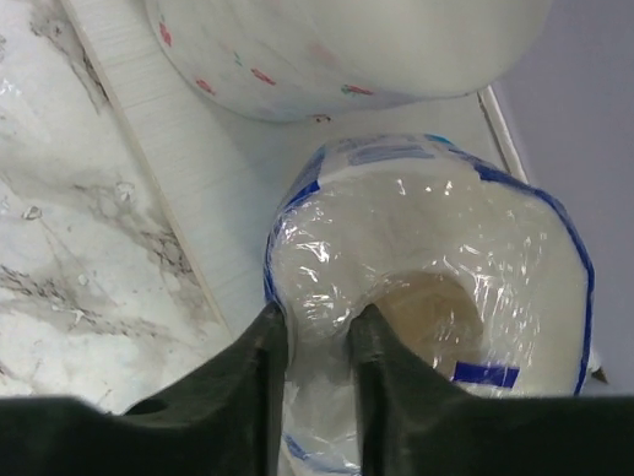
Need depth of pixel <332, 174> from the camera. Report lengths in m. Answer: about 0.133 m
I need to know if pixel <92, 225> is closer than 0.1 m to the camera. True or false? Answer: false
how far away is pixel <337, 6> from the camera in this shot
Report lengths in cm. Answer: about 12.3 cm
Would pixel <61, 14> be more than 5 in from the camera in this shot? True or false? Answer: true
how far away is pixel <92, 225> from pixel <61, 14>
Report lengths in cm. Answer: about 10.5 cm
